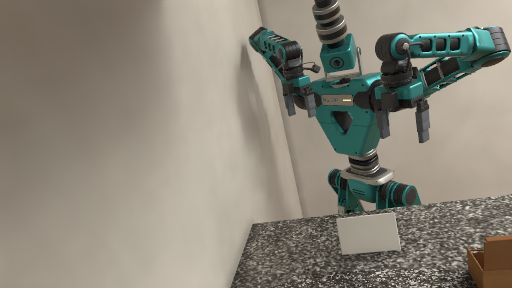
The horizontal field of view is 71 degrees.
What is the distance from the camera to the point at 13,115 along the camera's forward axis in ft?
1.244

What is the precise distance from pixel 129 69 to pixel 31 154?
0.261 meters

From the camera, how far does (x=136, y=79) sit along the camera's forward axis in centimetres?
62.9

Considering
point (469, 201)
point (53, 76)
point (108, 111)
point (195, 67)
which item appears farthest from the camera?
point (469, 201)

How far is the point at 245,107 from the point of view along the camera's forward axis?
1.347 m

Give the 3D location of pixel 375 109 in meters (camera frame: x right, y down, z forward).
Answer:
(0.295, -0.085, 0.892)

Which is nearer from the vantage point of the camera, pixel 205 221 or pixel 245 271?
pixel 205 221

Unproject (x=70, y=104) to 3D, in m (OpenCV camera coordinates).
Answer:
(-0.238, -0.051, 0.463)

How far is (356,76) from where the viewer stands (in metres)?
1.313

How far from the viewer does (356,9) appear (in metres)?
1.917

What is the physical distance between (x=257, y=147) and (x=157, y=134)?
2.574ft

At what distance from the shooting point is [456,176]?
2100 mm

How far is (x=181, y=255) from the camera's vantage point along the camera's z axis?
2.242ft

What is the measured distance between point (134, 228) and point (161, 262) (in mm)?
96

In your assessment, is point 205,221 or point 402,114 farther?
point 402,114

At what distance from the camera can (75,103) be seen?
1.549 ft

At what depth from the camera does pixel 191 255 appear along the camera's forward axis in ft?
2.374

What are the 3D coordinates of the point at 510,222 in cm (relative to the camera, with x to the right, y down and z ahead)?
(63.0, 19.4, 89.4)

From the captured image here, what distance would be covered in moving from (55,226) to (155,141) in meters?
0.271

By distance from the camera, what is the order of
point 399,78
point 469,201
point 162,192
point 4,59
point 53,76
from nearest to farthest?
point 4,59, point 53,76, point 162,192, point 399,78, point 469,201

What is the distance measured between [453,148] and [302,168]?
86.5 centimetres

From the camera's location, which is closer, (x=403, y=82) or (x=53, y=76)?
(x=53, y=76)

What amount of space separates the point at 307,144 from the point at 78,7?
5.870ft
